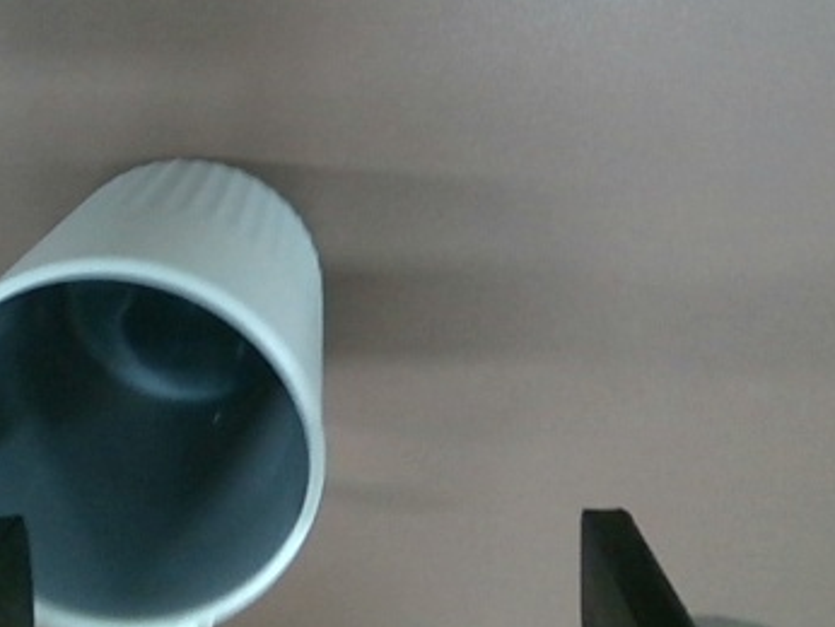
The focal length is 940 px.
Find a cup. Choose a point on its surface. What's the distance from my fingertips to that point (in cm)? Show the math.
Where the fingertips would meet: pixel (306, 529), depth ≈ 16.4 cm
Cup: pixel (117, 396), depth ≈ 26.2 cm
Forward = object depth - fingertip depth = 26.2 - 16.4 = 9.8 cm
Right of the fingertips ≈ -6.0 cm
Down from the fingertips ≈ -0.2 cm
Total distance = sqrt(forward^2 + right^2 + down^2) = sqrt(9.8^2 + (-6.0)^2 + (-0.2)^2) = 11.5 cm
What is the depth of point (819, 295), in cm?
27.4
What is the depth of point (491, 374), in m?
0.280
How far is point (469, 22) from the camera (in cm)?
25.3
